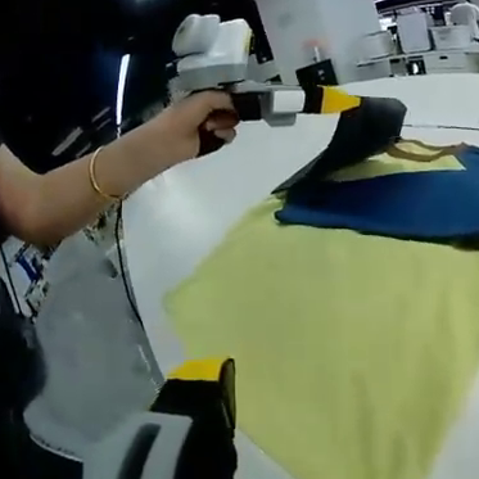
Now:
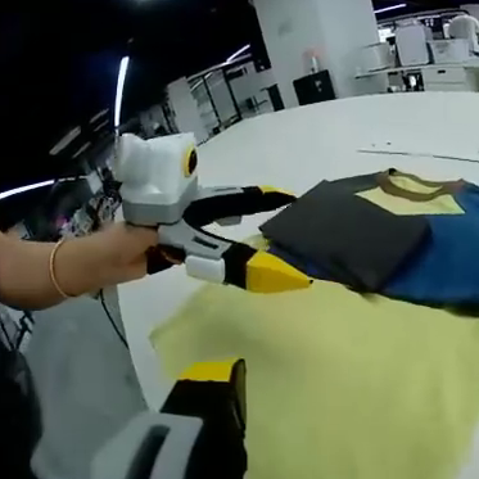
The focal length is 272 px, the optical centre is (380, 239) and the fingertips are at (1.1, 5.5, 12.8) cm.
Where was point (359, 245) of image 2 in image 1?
[368, 196]
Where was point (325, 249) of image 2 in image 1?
[336, 202]
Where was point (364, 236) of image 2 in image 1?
[372, 190]
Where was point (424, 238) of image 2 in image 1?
[429, 187]
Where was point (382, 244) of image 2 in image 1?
[389, 194]
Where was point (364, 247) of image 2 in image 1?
[372, 197]
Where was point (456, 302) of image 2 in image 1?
[461, 237]
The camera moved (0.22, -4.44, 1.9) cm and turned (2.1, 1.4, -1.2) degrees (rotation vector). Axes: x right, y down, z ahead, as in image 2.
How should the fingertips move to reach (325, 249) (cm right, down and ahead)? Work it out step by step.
Match in image 1: (336, 202)
Lens distortion: small
With the camera's turn undone = (336, 202) rotated by (-2.1, -1.4, 1.2) degrees = (330, 211)
Parallax in y = 211 - 249 = -38 px
Pixels from centre = 211 - 239 = -28 px
Depth = (focal length · move down - pixels from centre · move ahead) / parallax = (272 · (-4.44) - (-28) · 1.9) / (-38) = (-1207.68 - (-53.2)) / (-38) = -1154.48 / (-38) = 30.4 cm
Right of the camera ≈ -6.3 cm
Down from the camera ≈ 1.2 cm
Offset = (right, down, depth) - fingertips = (-6.3, 1.2, 30.4) - (1.1, 5.5, 12.8) = (-7.4, -4.3, 17.6) cm
Would the fingertips close on that exact spot? no
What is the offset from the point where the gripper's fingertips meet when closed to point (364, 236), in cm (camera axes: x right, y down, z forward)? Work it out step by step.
Match in image 1: (372, 190)
Lens distortion: small
With the camera's turn undone = (372, 190) rotated by (-2.1, -1.4, 1.2) degrees = (366, 200)
Parallax in y = 200 - 236 = -36 px
Pixels from centre = 200 - 239 = -39 px
Depth = (focal length · move down - pixels from centre · move ahead) / parallax = (272 · (-4.44) - (-39) · 1.9) / (-36) = (-1207.68 - (-74.1)) / (-36) = -1133.58 / (-36) = 31.5 cm
Right of the camera = (x - centre x) · depth / focal length = (364 - 380) · 31.5 / 272 = -1.9 cm
Down from the camera = (y - centre y) · depth / focal length = (236 - 239) · 31.5 / 272 = -0.3 cm
Offset = (right, down, depth) - fingertips = (-1.9, -0.3, 31.5) - (1.1, 5.5, 12.8) = (-3.0, -5.8, 18.7) cm
Would the fingertips close on that exact spot? no
